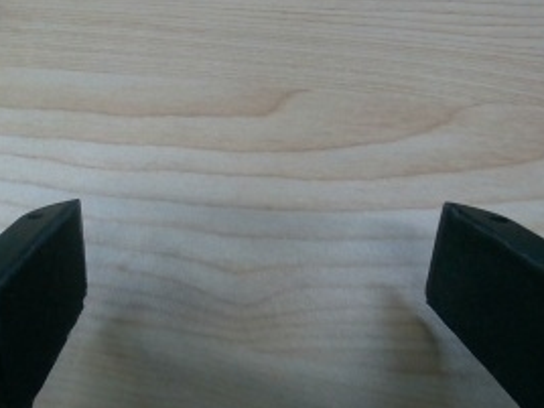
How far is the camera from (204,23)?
0.163 metres

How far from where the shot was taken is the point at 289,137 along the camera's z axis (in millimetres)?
137

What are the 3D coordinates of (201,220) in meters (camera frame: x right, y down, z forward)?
(-0.019, 0.004, 0.120)

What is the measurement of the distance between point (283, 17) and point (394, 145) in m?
0.068

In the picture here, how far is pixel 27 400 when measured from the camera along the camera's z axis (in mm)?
65

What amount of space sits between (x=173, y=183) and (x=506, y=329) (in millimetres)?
86

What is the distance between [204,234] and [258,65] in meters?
0.067

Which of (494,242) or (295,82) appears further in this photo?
(295,82)

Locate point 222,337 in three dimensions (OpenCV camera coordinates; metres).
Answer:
(-0.012, 0.032, 0.104)

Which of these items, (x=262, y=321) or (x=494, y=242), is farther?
(x=262, y=321)

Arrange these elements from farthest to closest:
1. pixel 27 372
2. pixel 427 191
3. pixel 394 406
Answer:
pixel 427 191 → pixel 394 406 → pixel 27 372

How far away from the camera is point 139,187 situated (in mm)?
124

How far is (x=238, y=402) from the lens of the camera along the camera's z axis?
0.097 metres

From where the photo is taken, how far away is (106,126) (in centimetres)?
13.5

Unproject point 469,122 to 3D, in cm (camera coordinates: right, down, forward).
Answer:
(6.0, -2.5, 14.5)

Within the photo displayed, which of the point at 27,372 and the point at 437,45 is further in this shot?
the point at 437,45

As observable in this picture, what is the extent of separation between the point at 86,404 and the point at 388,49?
0.145 meters

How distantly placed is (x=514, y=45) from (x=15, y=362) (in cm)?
17.8

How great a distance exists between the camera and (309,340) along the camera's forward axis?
4.17 inches

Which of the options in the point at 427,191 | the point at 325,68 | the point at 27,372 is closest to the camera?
the point at 27,372

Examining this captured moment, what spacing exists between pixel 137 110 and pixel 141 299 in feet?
0.210

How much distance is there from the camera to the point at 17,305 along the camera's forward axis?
0.202 ft

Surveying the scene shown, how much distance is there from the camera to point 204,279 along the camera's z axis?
111 mm
